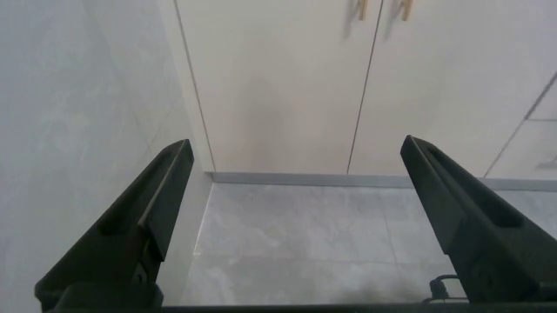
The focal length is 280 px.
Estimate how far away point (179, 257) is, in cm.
69.0
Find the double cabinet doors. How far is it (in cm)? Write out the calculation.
Pixel: (287, 78)
Edge pixels: (196, 88), (543, 88)
Span in pixels = 543 - 196 = 347 px
Actual span: about 79.2 cm
Distance = focal length * actual span / span in pixels = 280 * 79.2 / 347 = 63.9 cm
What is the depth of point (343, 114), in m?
0.704
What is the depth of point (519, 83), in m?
0.622
